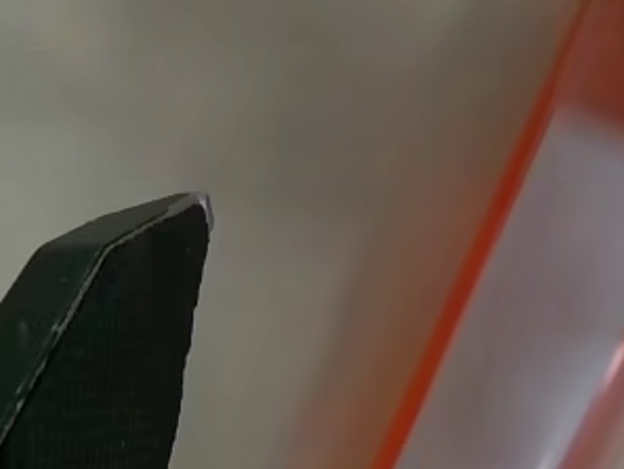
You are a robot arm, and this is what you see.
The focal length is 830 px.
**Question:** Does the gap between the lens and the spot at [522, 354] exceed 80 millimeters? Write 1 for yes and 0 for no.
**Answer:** 1

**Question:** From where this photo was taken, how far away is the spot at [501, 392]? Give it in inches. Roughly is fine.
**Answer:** approx. 4 inches

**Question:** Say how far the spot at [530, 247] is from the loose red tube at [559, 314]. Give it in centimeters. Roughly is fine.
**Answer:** approx. 1 centimeter

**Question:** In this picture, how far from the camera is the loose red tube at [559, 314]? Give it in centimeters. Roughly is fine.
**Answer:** approx. 10 centimeters

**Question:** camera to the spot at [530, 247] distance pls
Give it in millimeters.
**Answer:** approx. 108 millimeters

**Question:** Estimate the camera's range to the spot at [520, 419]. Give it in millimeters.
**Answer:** approx. 103 millimeters

